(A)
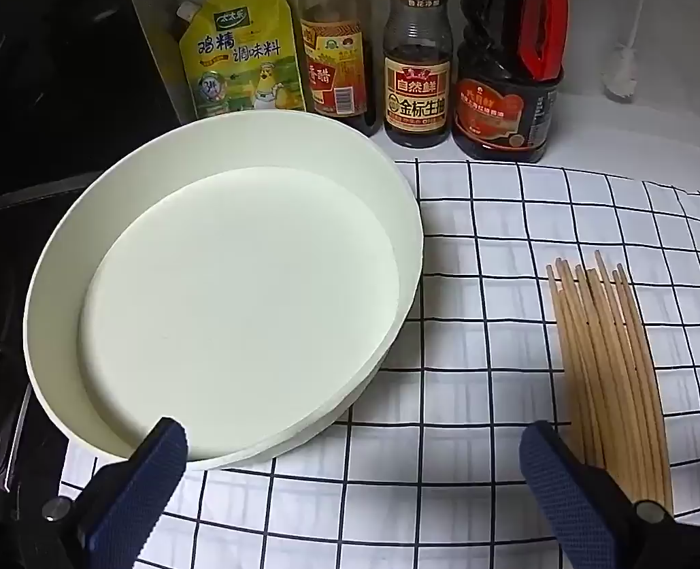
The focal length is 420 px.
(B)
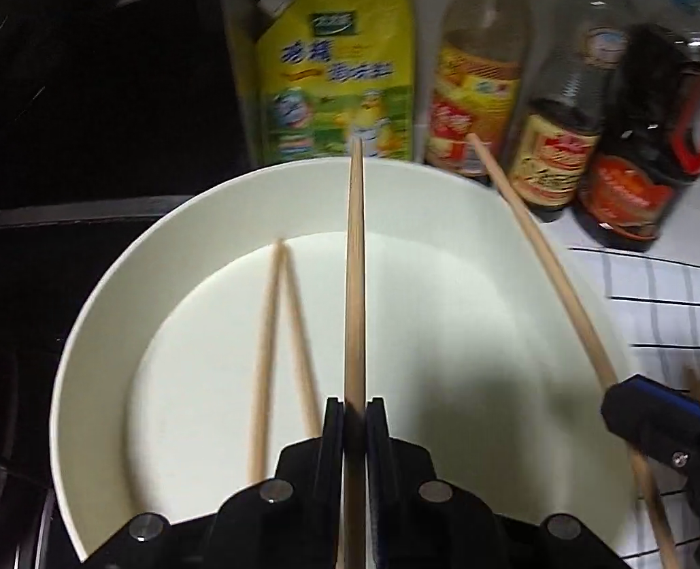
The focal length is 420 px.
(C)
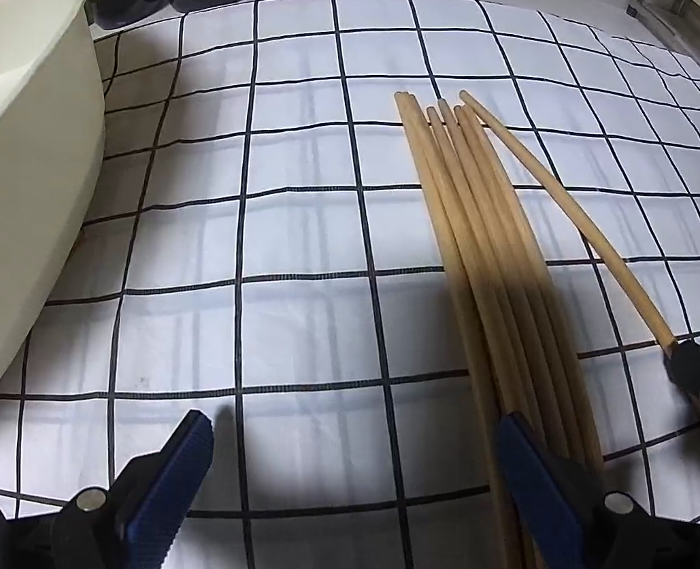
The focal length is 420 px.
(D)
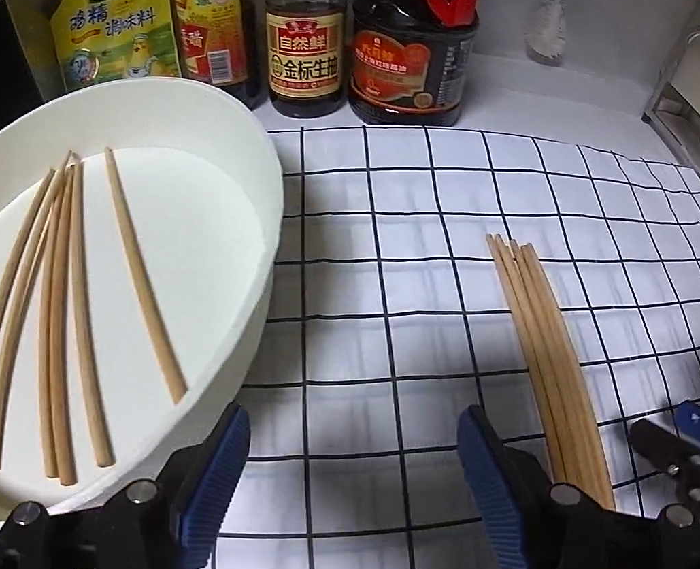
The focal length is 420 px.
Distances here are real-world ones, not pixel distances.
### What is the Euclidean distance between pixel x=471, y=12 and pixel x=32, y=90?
367 millimetres.

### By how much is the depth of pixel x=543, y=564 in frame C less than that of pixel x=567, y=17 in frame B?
108 millimetres.

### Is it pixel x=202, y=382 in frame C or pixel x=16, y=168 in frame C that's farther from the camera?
Pixel x=202, y=382 in frame C.

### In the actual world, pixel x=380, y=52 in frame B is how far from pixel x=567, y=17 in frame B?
147 millimetres.

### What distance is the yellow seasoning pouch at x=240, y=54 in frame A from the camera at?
378 millimetres.

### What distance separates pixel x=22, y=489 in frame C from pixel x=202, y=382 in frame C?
87 millimetres.

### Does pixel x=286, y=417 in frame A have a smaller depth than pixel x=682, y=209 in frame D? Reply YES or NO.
YES.

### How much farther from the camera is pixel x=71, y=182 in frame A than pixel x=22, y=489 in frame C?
335 millimetres.

